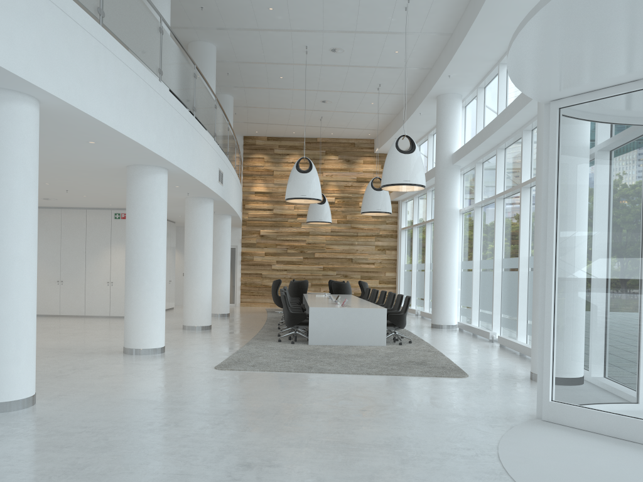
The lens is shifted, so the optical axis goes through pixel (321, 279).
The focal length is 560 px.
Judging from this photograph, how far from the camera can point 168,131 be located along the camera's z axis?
8.65 metres

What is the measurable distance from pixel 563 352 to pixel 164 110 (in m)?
6.51

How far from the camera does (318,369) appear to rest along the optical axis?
26.1 ft

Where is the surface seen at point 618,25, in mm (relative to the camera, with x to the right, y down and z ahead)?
(2012, -1721, 3768)

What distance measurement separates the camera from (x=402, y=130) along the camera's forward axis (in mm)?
18338

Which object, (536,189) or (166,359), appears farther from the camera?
(166,359)

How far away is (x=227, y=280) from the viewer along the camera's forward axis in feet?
55.4

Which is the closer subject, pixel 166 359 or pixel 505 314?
pixel 166 359

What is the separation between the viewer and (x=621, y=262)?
4921mm

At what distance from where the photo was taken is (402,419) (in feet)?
17.7

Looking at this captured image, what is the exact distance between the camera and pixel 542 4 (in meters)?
3.54

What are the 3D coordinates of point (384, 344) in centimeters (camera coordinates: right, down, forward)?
(122, 125, 1076)

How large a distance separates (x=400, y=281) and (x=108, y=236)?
36.0ft

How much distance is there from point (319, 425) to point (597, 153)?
3.57 metres

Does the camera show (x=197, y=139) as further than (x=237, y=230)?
No

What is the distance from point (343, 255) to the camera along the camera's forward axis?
2193 cm

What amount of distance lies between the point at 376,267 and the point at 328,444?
17.7 m

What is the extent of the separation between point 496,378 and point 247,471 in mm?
4783

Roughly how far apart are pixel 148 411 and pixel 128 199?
15.4ft

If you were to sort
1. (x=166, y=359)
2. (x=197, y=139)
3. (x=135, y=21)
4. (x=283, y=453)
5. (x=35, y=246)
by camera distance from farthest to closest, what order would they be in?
(x=197, y=139), (x=166, y=359), (x=135, y=21), (x=35, y=246), (x=283, y=453)

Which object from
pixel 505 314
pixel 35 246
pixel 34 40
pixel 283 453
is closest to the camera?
pixel 283 453

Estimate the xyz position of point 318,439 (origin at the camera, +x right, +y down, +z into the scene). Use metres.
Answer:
(-0.02, 1.35, 4.72)

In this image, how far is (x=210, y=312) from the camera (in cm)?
1317
